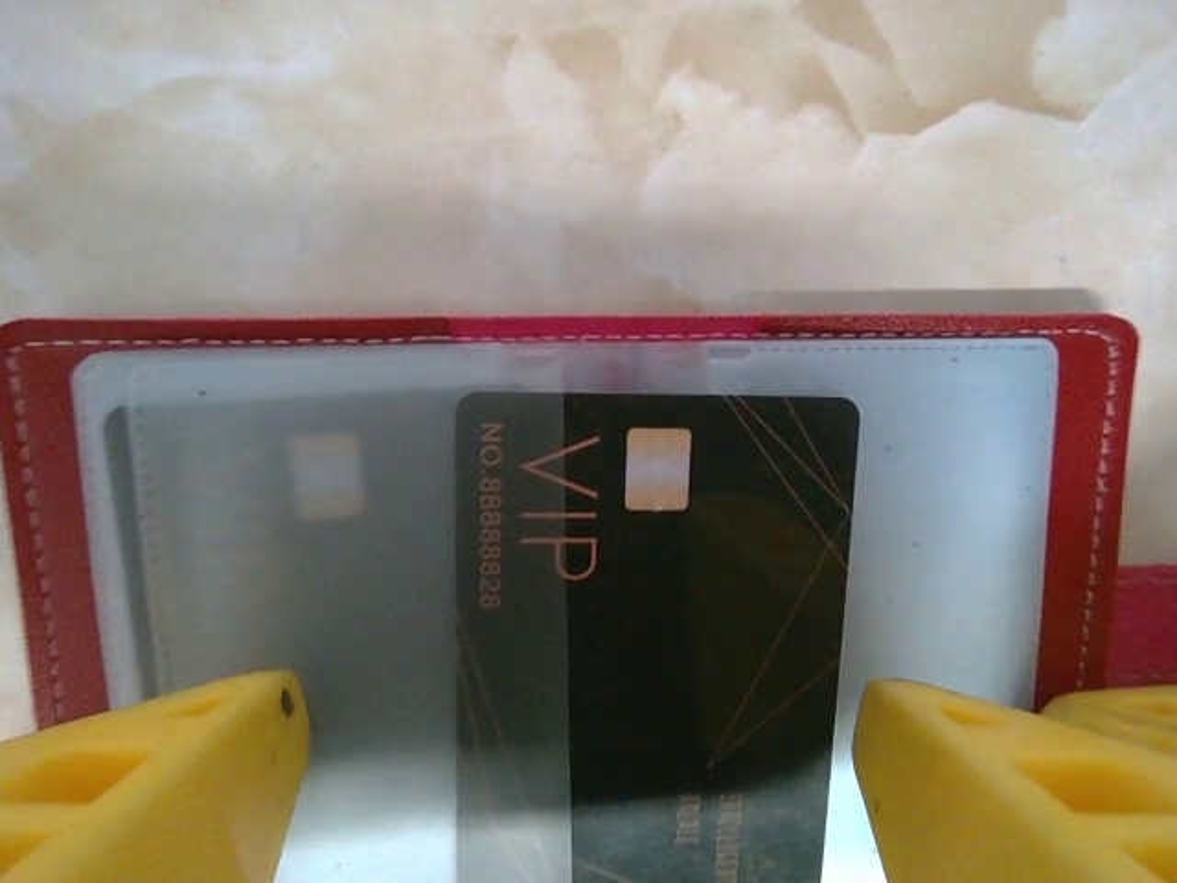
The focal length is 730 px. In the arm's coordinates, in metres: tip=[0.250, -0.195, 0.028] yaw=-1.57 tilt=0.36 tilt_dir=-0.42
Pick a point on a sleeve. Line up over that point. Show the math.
Sleeve: pixel (368, 589)
Going straight down, the gripper lands at: (574, 686)
Gap right in the picture ≈ -0.028 m
Gap up in the picture ≈ 0.015 m
Picture right, in the arm's axes = (cos(yaw), sin(yaw)) = (cos(-1.57), sin(-1.57)) = (0.001, -1.000)
Picture up, in the arm's axes = (-sin(yaw), cos(yaw)) = (1.000, 0.001)
Move = gap right · picture right + gap up · picture up = -0.028 · (0.001, -1.000) + 0.015 · (1.000, 0.001) = (0.015, 0.028) m
Goal = tip + move = (0.250, -0.195) + (0.015, 0.028) = (0.265, -0.167) m
Distance to move = √(0.015² + 0.028²) = 0.032 m
Lined up before moving (within 0.02 m)? 0.032 ≥ 0.02, so no
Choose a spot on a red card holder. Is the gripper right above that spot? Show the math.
Red card holder: pixel (1091, 517)
Going straight down, the gripper lands at: (574, 686)
Gap right in the picture ≈ 0.080 m
Gap up in the picture ≈ 0.022 m
Picture right, in the arm's axes = (cos(yaw), sin(yaw)) = (cos(-1.57), sin(-1.57)) = (0.001, -1.000)
Picture up, in the arm's axes = (-sin(yaw), cos(yaw)) = (1.000, 0.001)
Move = gap right · picture right + gap up · picture up = 0.080 · (0.001, -1.000) + 0.022 · (1.000, 0.001) = (0.022, -0.080) m
Goal = tip + move = (0.250, -0.195) + (0.022, -0.080) = (0.272, -0.275) m
Distance to move = √(0.022² + (-0.080)²) = 0.083 m
Lined up (within 0.02 m)? 0.083 ≥ 0.02, so no
